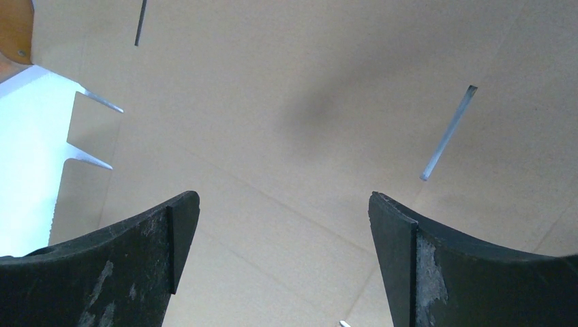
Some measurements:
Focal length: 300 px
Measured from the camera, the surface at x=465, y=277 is 6 centimetres away.
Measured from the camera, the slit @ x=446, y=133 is 18 centimetres away.
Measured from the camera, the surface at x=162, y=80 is 25 centimetres away.
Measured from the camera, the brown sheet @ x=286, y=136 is 21 centimetres away.
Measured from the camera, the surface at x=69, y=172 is 31 centimetres away.
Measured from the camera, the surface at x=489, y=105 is 17 centimetres away.
